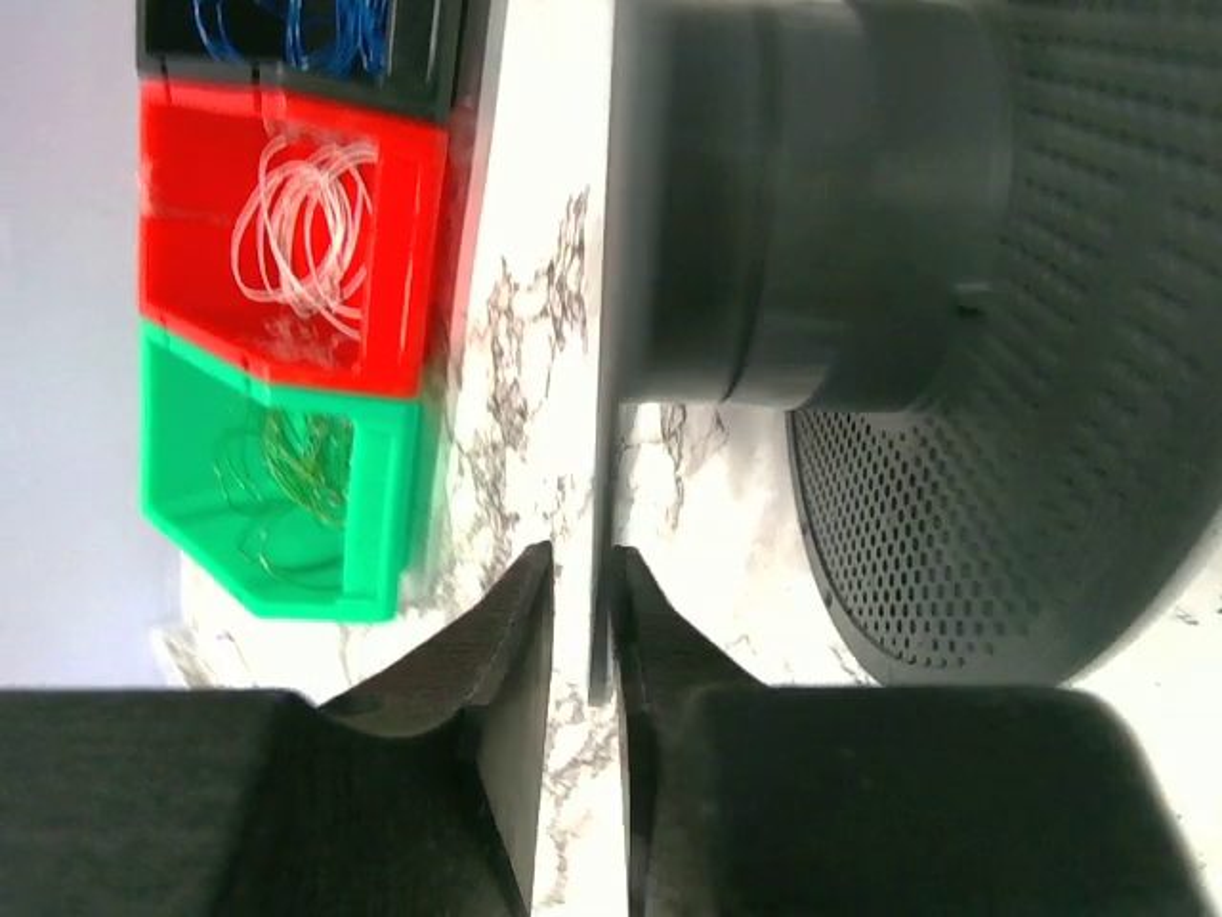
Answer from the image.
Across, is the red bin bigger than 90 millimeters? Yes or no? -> Yes.
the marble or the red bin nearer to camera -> Should be the marble.
